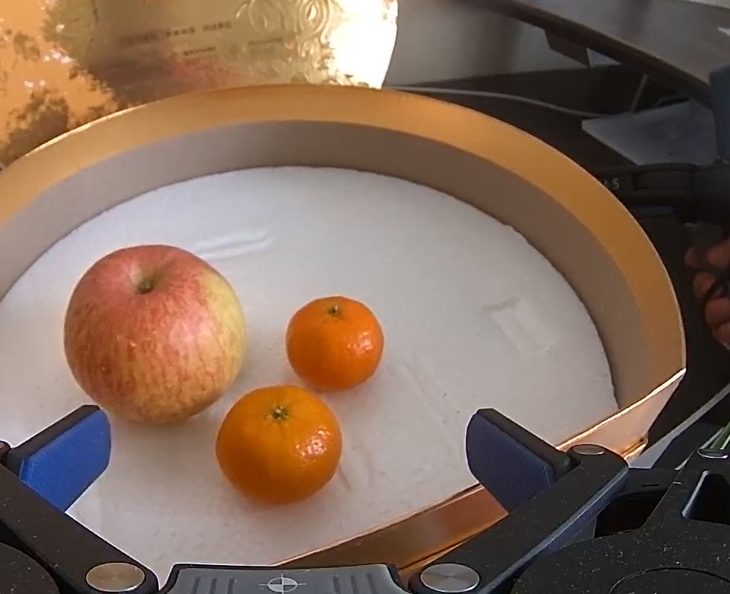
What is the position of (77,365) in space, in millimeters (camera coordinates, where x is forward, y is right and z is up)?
(208, -116, -28)

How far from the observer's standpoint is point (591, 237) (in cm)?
30.5

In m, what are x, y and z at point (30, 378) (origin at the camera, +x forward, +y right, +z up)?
(0.251, -0.168, -0.043)

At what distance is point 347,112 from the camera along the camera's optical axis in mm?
390

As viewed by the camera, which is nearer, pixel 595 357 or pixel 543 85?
pixel 595 357

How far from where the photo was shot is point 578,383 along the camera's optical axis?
0.907 ft

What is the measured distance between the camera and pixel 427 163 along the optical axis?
0.39 meters

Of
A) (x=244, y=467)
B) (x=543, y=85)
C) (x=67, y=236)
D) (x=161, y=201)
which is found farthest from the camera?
(x=543, y=85)

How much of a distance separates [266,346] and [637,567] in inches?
9.30

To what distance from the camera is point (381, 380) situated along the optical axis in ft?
0.89

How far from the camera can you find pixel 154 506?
0.21 meters

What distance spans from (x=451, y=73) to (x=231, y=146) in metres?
0.36

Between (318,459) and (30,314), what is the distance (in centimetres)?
19.8

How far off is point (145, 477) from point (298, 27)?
340 millimetres

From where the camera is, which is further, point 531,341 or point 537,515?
point 531,341

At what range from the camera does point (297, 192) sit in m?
0.39

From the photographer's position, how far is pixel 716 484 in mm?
84

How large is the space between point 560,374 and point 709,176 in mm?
135

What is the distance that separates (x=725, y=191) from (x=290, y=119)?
290mm

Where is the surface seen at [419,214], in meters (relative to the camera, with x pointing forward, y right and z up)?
(0.378, 0.037, 0.055)

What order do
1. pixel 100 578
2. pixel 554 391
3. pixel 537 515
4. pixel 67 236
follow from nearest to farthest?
1. pixel 100 578
2. pixel 537 515
3. pixel 554 391
4. pixel 67 236

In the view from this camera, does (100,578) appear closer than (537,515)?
Yes

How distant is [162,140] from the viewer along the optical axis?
0.36 m
